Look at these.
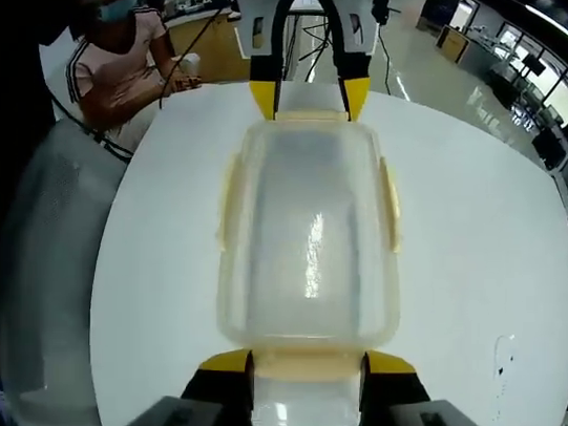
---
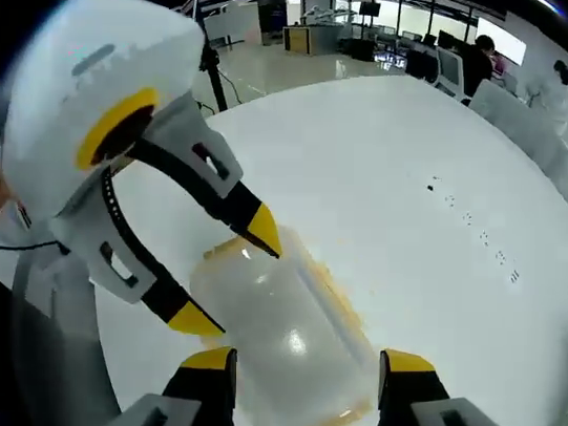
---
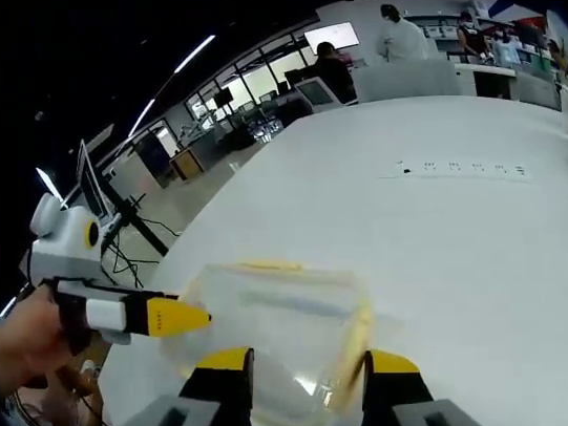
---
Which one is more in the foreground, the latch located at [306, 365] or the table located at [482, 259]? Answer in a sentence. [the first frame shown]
Checking the latch located at [306, 365] against the table located at [482, 259], the one with less depth is the latch.
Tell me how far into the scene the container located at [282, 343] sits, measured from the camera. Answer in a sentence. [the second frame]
Measured from the camera, the container located at [282, 343] is 202 mm away.
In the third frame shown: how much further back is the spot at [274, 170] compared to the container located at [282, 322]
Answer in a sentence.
The spot at [274, 170] is farther from the camera than the container located at [282, 322] by 403 mm.
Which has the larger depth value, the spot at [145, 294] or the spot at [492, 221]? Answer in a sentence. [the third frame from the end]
As for the spot at [145, 294] and the spot at [492, 221], the farther away is the spot at [492, 221].
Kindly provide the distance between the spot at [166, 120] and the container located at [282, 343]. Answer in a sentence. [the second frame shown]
The distance separating the spot at [166, 120] and the container located at [282, 343] is roughly 220 mm.
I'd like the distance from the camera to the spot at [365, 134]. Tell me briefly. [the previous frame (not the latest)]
The spot at [365, 134] sits 415 mm from the camera.
